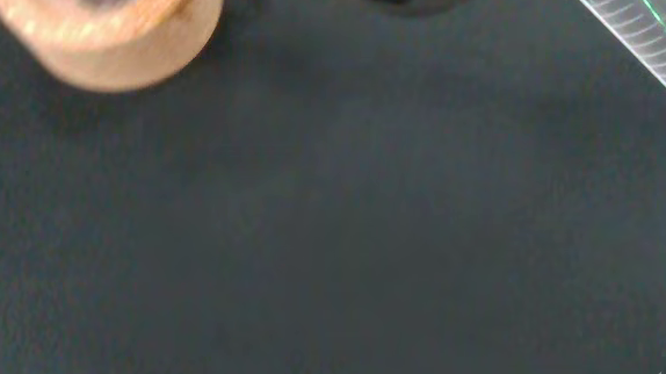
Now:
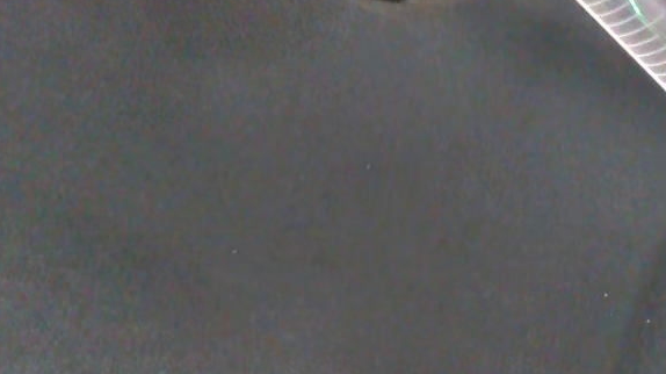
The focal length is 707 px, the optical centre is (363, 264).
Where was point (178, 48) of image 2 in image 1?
[182, 166]
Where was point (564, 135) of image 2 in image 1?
[585, 206]
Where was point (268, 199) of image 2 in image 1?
[277, 304]
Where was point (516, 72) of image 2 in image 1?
[525, 149]
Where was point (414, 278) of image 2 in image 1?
[439, 373]
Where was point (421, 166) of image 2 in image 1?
[434, 254]
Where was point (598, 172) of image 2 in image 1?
[628, 241]
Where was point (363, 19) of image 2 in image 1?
[362, 117]
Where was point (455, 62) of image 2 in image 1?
[459, 146]
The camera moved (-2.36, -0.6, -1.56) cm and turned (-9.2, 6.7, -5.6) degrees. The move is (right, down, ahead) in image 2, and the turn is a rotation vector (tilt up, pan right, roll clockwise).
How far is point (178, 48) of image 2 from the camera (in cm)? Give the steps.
Same point in image 1: (182, 166)
Lens distortion: small
Without the rotation = (182, 166) rotated by (9.2, -6.7, 5.6) degrees = (99, 17)
Shift in x = 99 − 178 = -79 px
Pixels from centre = 99 − 363 = -264 px
Depth = (focal length × move right − pixels from centre × move ahead) / shift = (707 × (-2.36) − (-264) × (-1.56)) / (-79) = (-1668.52 − 411.84) / (-79) = -2080.36 / (-79) = 26.3 cm
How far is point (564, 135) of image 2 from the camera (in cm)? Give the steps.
Same point in image 1: (585, 206)
Lens distortion: small
Without the rotation = (585, 206) rotated by (9.2, -6.7, 5.6) degrees = (511, 111)
Shift in x = 511 − 564 = -53 px
Pixels from centre = 511 − 363 = 148 px
Depth = (focal length × move right − pixels from centre × move ahead) / shift = (707 × (-2.36) − 148 × (-1.56)) / (-53) = (-1668.52 − (-230.88)) / (-53) = -1437.64 / (-53) = 27.1 cm
